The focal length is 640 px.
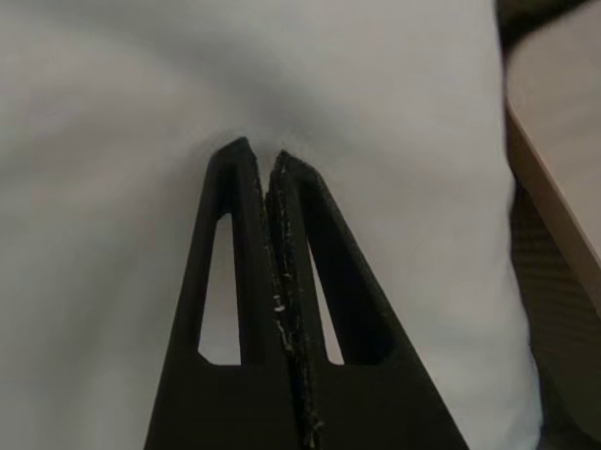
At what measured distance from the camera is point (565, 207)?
21.5 centimetres

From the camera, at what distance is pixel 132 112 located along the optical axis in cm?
15.3

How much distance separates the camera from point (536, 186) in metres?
0.221

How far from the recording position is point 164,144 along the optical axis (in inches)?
6.18

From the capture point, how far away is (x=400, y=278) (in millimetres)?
170

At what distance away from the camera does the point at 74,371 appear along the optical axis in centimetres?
15.9
